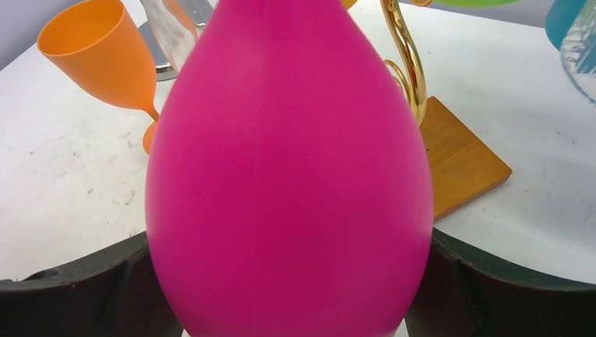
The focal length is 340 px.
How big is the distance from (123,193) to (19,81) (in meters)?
0.354

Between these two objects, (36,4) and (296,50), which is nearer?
(296,50)

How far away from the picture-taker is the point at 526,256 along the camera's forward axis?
0.965 feet

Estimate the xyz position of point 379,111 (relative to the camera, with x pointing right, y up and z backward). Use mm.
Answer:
(17, 12, -71)

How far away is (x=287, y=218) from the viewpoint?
68 millimetres

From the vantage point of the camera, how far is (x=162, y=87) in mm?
502

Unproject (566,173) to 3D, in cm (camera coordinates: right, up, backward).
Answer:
(26.8, -0.5, -32.8)

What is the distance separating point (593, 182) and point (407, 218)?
35.8 centimetres

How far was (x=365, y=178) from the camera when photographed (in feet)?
0.226

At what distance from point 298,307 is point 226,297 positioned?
0.016m

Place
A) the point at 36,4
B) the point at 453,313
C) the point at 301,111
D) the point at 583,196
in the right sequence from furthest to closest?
the point at 36,4 > the point at 583,196 > the point at 453,313 > the point at 301,111

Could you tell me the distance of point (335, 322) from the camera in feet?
0.244

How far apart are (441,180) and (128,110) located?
0.427 meters

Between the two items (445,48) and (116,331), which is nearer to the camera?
(116,331)

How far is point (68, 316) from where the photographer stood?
0.063 meters

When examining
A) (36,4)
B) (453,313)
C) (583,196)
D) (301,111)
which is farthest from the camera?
(36,4)

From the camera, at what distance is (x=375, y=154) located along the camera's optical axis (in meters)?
0.070

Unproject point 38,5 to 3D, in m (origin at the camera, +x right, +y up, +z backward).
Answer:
(-0.479, 0.301, -0.625)

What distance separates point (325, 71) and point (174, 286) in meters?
0.060

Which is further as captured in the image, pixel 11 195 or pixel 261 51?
pixel 11 195

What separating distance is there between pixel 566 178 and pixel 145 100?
17.39 inches

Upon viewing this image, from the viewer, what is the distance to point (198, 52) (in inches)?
2.86

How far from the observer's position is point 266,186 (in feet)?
0.217
